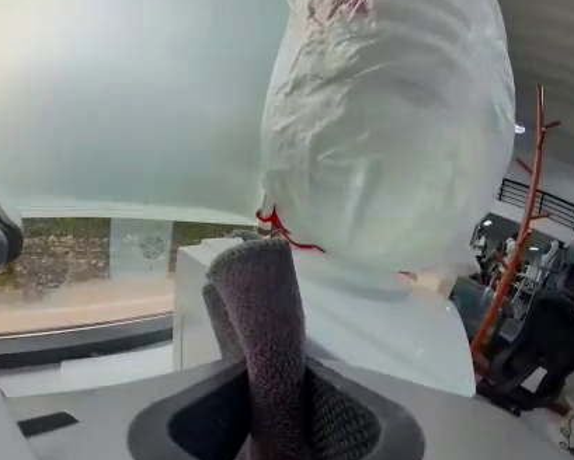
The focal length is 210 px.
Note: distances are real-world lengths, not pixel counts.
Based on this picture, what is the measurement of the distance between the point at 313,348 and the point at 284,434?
50mm

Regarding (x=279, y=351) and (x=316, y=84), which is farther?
(x=316, y=84)

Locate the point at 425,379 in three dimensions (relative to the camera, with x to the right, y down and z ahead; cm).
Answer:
(9.2, 9.4, 10.4)

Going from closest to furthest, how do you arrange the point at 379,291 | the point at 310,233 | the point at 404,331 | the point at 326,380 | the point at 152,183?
the point at 326,380, the point at 404,331, the point at 379,291, the point at 310,233, the point at 152,183

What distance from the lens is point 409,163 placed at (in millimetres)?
134

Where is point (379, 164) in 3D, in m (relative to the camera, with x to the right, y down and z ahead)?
(0.065, -0.047, 0.144)

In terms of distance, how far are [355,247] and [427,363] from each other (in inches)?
4.05

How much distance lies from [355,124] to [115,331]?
0.763 metres

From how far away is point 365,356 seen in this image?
0.105 meters

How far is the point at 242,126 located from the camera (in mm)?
702

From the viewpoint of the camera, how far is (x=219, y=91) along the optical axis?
1.993 feet

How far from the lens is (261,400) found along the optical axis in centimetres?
7.4

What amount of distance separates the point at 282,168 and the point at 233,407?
0.591 ft

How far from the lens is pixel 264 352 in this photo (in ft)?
0.252

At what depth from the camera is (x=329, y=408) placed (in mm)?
65

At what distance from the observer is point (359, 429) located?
49 millimetres

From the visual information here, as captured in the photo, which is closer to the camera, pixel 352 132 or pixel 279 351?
pixel 279 351

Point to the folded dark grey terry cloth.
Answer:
(257, 368)
